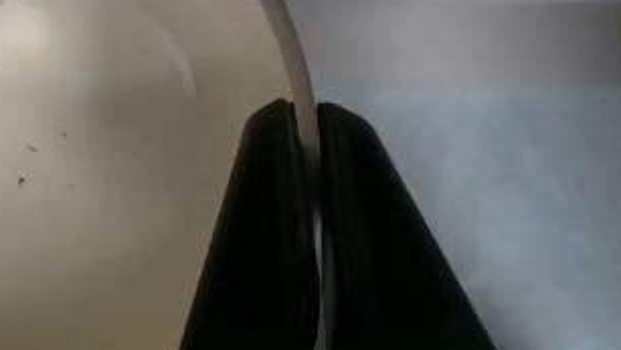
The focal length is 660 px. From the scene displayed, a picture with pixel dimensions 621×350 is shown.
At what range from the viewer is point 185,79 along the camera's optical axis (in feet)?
0.559

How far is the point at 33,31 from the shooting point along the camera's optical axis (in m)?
0.172

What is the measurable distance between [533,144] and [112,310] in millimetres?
483

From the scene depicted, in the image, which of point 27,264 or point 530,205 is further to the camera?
point 530,205

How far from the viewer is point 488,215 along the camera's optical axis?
2.045ft

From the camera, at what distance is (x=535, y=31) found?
496 millimetres

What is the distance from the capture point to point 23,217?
184 millimetres

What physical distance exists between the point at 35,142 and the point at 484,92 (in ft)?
1.337

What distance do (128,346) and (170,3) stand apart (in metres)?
0.088

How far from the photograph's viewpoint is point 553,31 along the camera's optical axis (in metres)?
0.493

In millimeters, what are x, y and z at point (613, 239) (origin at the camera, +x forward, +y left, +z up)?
(598, -261, -55)

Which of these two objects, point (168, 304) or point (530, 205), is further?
point (530, 205)

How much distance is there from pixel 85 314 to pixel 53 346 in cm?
1.2

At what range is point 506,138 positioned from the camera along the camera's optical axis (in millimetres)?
594

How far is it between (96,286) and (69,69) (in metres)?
0.060

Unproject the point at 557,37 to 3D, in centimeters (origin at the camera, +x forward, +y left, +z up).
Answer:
(49.3, -17.9, 10.1)

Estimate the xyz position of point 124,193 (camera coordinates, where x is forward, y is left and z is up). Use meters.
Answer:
(0.182, 0.051, -0.005)

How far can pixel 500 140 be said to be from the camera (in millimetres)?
600

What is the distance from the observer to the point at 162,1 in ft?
0.532

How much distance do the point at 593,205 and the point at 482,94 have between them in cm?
15.8
